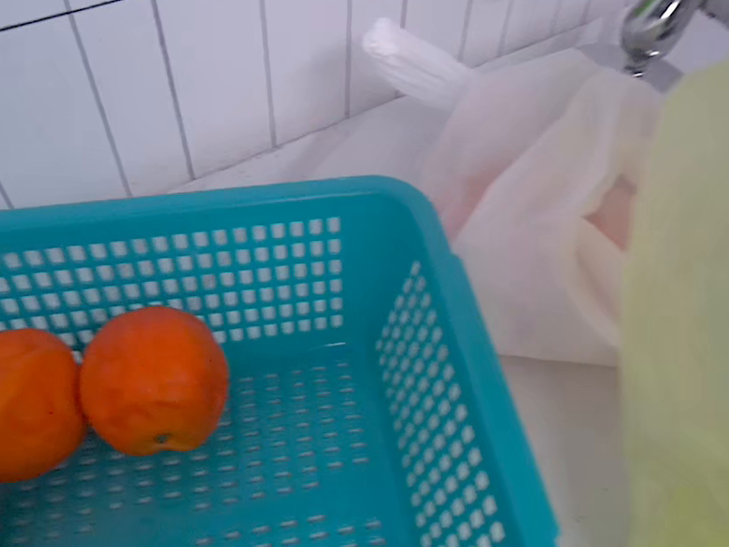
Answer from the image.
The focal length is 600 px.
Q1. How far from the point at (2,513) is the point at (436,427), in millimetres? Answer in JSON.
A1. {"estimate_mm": 227}

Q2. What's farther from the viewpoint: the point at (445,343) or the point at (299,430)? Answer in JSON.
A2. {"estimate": "point at (299,430)"}

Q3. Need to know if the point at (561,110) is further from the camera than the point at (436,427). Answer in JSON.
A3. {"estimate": true}

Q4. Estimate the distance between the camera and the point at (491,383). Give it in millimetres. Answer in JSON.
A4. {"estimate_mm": 260}

